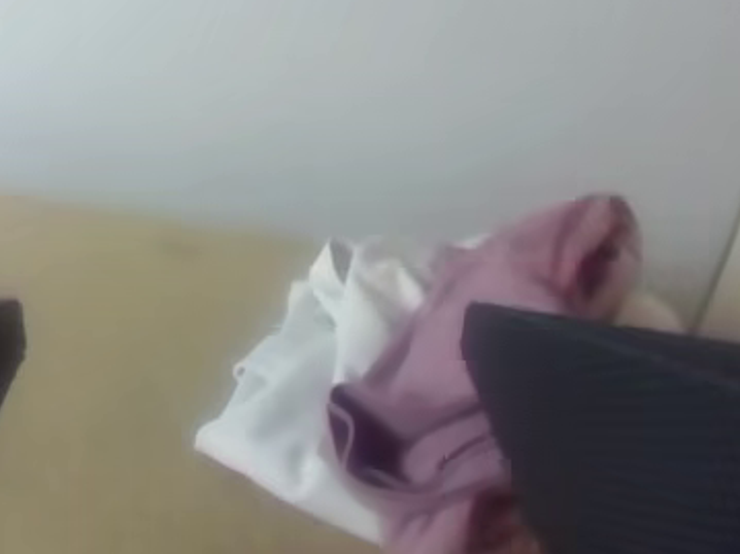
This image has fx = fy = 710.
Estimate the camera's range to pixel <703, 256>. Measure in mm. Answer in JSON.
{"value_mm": 795}
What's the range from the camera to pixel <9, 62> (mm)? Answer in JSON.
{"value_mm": 591}
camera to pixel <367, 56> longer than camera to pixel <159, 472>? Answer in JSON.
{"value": true}
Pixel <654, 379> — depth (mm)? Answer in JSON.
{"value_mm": 71}
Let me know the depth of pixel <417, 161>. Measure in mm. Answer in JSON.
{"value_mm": 687}
